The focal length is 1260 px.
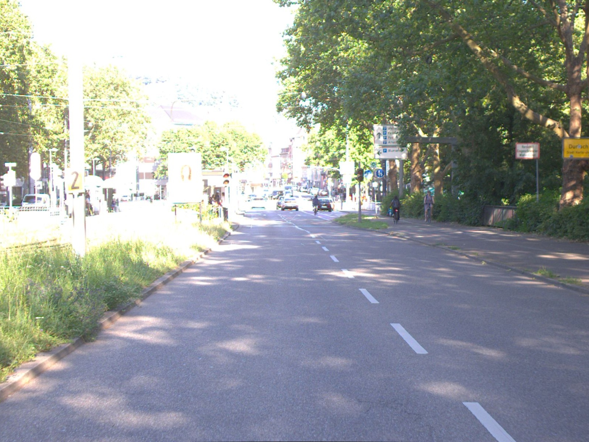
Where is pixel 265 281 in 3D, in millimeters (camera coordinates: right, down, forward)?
(-525, 1077, 22790)

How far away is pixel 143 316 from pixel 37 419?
7289 millimetres

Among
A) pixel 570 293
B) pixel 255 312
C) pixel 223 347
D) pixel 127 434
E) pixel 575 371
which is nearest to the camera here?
pixel 127 434

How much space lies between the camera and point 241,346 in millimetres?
12898

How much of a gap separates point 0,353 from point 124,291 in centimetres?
642

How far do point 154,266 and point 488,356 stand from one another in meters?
9.77

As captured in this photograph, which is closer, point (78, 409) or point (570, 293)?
point (78, 409)

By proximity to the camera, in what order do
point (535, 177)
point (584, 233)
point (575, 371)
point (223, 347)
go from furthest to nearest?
point (535, 177), point (584, 233), point (223, 347), point (575, 371)

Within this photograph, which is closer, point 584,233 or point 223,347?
point 223,347

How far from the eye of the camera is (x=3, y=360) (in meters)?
9.91

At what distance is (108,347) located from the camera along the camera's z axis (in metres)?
12.8

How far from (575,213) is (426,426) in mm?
34490

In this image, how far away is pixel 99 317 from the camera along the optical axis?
13174 millimetres

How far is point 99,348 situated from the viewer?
12.6m

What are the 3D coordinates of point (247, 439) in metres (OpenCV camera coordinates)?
(-0.30, 1.35, 7.89)

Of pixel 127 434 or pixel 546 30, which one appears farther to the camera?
pixel 546 30

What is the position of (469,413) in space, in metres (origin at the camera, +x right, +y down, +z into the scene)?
(1.25, 1.36, 8.99)

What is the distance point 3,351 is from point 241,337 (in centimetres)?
445

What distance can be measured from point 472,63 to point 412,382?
133 feet

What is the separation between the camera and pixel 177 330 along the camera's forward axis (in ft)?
47.4

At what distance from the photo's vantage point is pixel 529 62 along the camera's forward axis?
169 ft

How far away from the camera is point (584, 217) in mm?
40643

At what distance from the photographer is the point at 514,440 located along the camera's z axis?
8.02 meters
